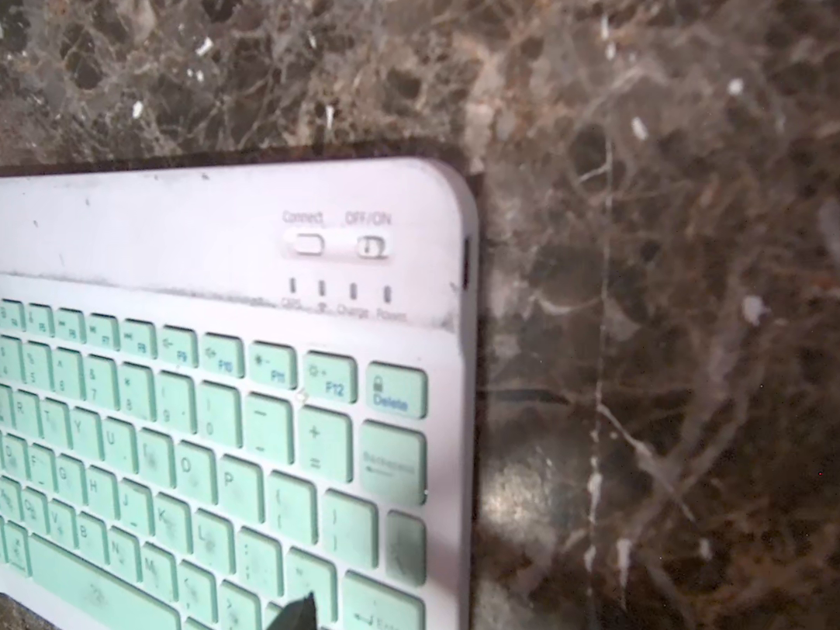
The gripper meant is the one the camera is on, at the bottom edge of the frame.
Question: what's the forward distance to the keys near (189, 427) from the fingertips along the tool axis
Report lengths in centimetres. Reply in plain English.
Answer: In the pointing direction, the distance still to close between the jaws and the keys near (189, 427) is 4.4 centimeters.

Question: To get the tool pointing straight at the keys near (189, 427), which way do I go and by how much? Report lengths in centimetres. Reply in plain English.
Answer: The end effector points straight at the keys near (189, 427) after shifting 6.5 centimeters to the left and 0.8 centimeters up.

